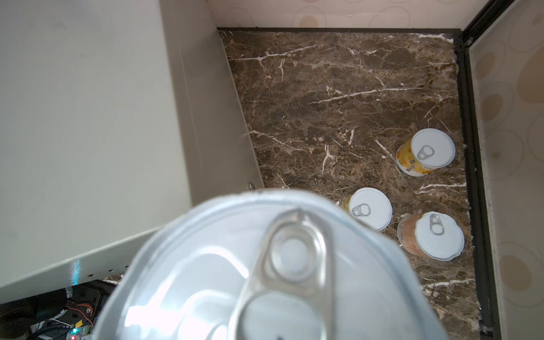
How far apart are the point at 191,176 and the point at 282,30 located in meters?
0.620

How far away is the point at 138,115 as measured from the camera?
0.365 ft

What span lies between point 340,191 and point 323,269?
0.391 metres

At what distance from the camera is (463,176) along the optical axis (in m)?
0.401

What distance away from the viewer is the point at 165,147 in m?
0.103

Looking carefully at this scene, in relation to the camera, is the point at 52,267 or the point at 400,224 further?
the point at 400,224

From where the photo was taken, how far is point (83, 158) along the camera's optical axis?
0.108 meters

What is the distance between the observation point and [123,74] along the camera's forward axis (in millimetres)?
122

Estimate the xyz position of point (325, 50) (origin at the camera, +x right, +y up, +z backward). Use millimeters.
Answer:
(151, 308, -531)

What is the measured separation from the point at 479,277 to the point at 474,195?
5.93 inches

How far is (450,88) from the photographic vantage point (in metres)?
0.453

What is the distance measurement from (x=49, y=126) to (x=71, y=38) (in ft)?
0.225

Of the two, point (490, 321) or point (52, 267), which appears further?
point (490, 321)

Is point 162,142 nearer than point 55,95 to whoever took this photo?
Yes

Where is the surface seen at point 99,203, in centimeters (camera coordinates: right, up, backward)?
(-9.0, -1.7, -9.9)

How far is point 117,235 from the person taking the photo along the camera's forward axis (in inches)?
3.66

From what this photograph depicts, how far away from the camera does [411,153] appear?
372 mm

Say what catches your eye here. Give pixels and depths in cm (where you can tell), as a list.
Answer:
- pale yellow tin (370, 209): 35.2 cm
- bright yellow tin (424, 153): 36.5 cm
- lifted tin (280, 265)
- brownish tin (433, 235): 32.7 cm
